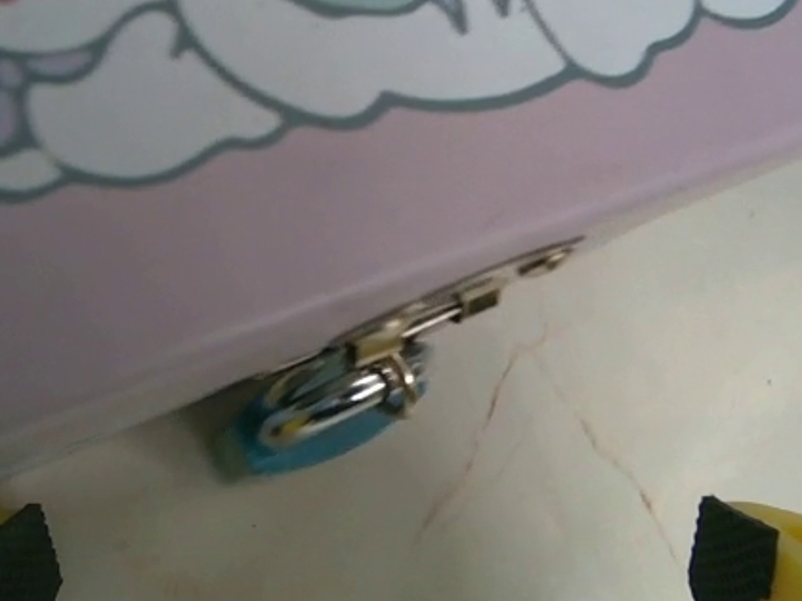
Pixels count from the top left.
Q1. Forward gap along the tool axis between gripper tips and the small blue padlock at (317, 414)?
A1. 16 millimetres

